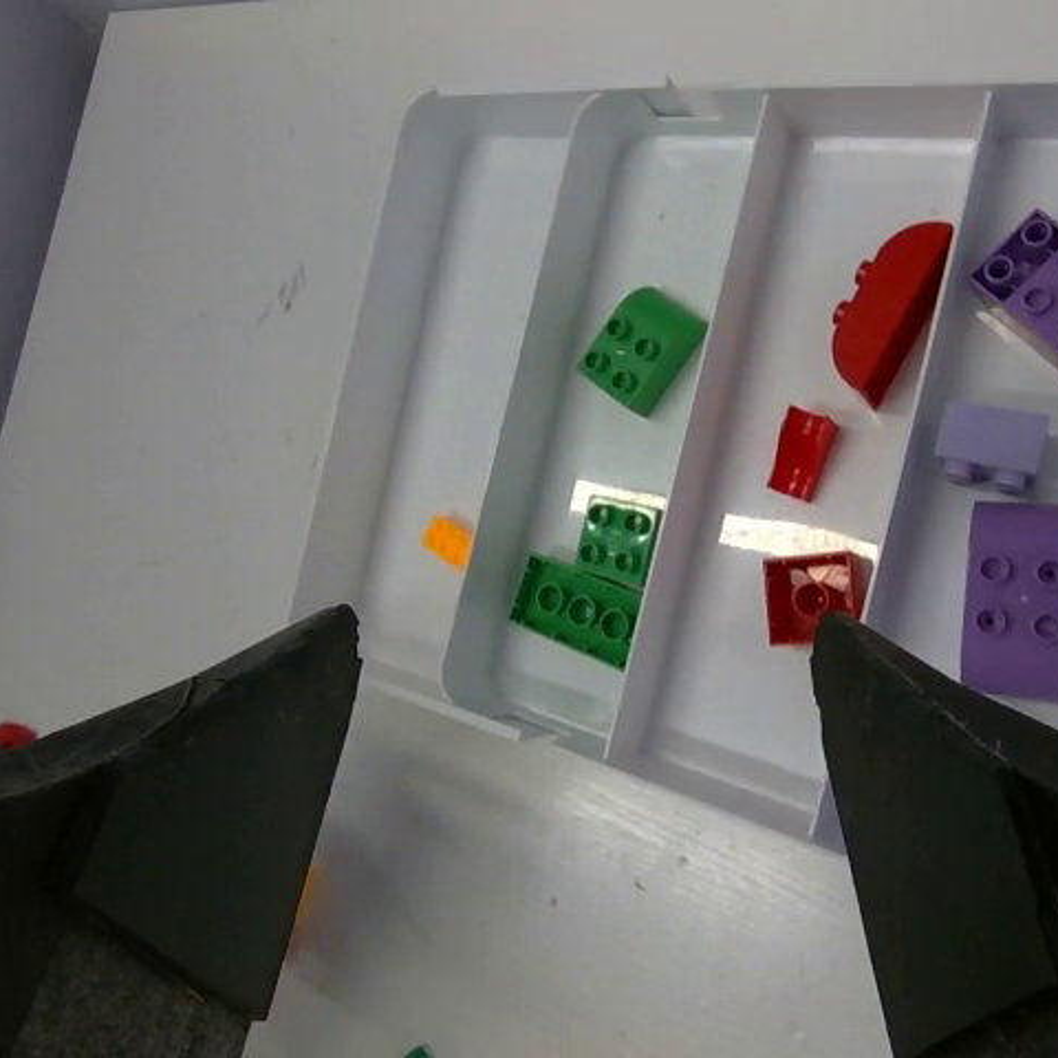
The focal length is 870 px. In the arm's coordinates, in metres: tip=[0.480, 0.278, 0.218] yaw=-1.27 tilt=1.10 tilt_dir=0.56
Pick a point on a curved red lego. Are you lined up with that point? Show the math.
Curved red lego: pixel (882, 320)
Spot straight below the gripper: (846, 649)
Offset right in the picture ~ 0.025 m
Offset up in the picture ~ 0.112 m
Picture right, in the arm's axes = (cos(yaw), sin(yaw)) = (cos(-1.27), sin(-1.27)) = (0.296, -0.955)
Picture up, in the arm's axes = (-sin(yaw), cos(yaw)) = (0.955, 0.296)
Move = offset right * picture right + offset up * picture up = 0.025 * (0.296, -0.955) + 0.112 * (0.955, 0.296) = (0.114, 0.009) m
Goal = tip + move = (0.480, 0.278) + (0.114, 0.009) = (0.594, 0.287) m
Length of the move = sqrt(0.114**2 + 0.009**2) = 0.114 m
Lined up (within 0.02 m)? 0.114 >= 0.02, so no
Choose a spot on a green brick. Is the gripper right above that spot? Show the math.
Green brick: pixel (651, 336)
Spot straight below the gripper: (846, 649)
Offset right in the picture ~ -0.068 m
Offset up in the picture ~ 0.126 m
Picture right, in the arm's axes = (cos(yaw), sin(yaw)) = (cos(-1.27), sin(-1.27)) = (0.296, -0.955)
Picture up, in the arm's axes = (-sin(yaw), cos(yaw)) = (0.955, 0.296)
Move = offset right * picture right + offset up * picture up = -0.068 * (0.296, -0.955) + 0.126 * (0.955, 0.296) = (0.100, 0.102) m
Goal = tip + move = (0.480, 0.278) + (0.100, 0.102) = (0.580, 0.380) m
Length of the move = sqrt(0.100**2 + 0.102**2) = 0.143 m
Lined up (within 0.02 m)? 0.143 >= 0.02, so no
